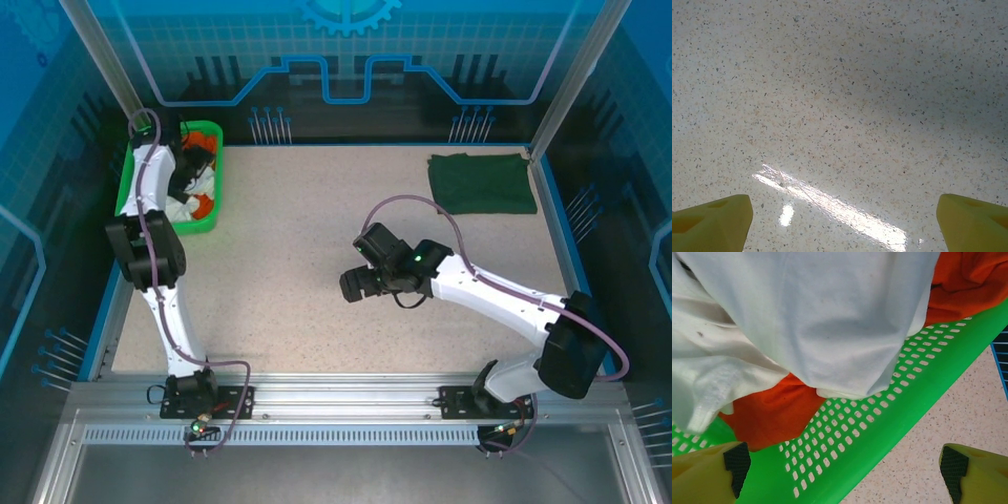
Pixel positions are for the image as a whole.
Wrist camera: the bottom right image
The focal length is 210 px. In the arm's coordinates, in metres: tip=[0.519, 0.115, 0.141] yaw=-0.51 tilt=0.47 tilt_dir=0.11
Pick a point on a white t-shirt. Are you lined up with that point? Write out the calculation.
White t-shirt: pixel (819, 320)
Where the gripper would land: (804, 399)
Offset right in the picture ≈ 0.001 m
Offset up in the picture ≈ 0.060 m
Picture right, in the arm's axes = (cos(yaw), sin(yaw)) = (cos(-0.51), sin(-0.51)) = (0.873, -0.488)
Picture up, in the arm's axes = (-sin(yaw), cos(yaw)) = (0.488, 0.873)
Move = offset right × picture right + offset up × picture up = 0.001 × (0.873, -0.488) + 0.060 × (0.488, 0.873) = (0.030, 0.052) m
New position = tip + move = (0.519, 0.115) + (0.030, 0.052) = (0.549, 0.167) m
Distance to move = √(0.030² + 0.052²) = 0.060 m
Lined up (within 0.02 m)? 0.060 ≥ 0.02, so no
